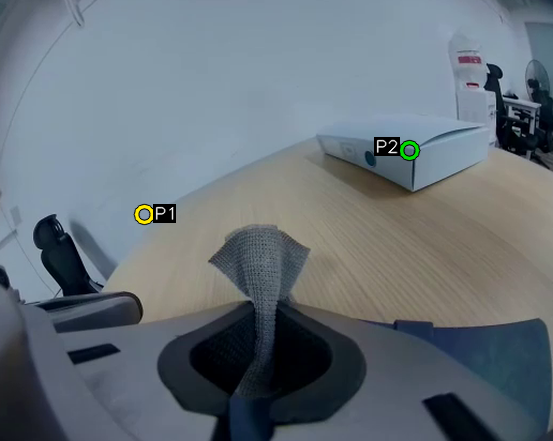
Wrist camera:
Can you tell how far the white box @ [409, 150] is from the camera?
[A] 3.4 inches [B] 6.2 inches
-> [B] 6.2 inches
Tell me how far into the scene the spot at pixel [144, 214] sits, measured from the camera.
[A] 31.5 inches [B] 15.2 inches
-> [A] 31.5 inches
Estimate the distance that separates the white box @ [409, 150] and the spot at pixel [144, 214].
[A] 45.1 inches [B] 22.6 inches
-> [A] 45.1 inches
